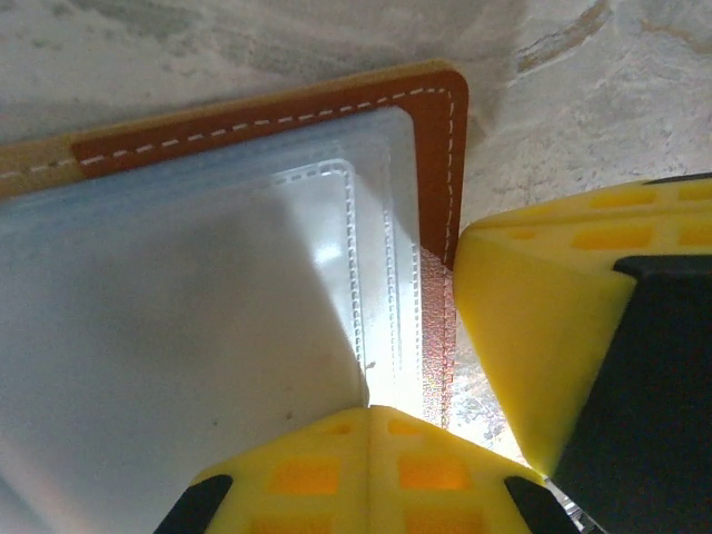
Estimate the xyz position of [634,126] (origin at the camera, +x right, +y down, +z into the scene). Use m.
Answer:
(0.068, -0.035, 0.107)

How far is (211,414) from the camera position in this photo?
7.3 cm

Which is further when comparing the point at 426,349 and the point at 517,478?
the point at 426,349

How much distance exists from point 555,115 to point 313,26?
0.189 feet

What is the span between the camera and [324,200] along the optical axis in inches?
2.63

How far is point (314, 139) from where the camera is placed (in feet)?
0.206

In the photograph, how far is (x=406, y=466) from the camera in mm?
69

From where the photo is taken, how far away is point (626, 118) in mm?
104

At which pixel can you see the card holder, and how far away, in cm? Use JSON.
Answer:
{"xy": [434, 167], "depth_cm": 7.5}

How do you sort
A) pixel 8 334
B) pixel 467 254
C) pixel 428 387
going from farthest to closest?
1. pixel 428 387
2. pixel 467 254
3. pixel 8 334

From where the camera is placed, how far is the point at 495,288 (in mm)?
71

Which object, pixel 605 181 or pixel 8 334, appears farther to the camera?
pixel 605 181

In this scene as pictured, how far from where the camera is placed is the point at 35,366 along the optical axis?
0.184 ft

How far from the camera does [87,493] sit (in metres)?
0.069

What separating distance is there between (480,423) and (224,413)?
0.329 feet

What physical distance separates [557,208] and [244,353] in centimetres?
5.9

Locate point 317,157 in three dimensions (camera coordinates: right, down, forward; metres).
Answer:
(-0.006, -0.016, 0.063)

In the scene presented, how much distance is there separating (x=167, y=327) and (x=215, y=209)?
0.019 m
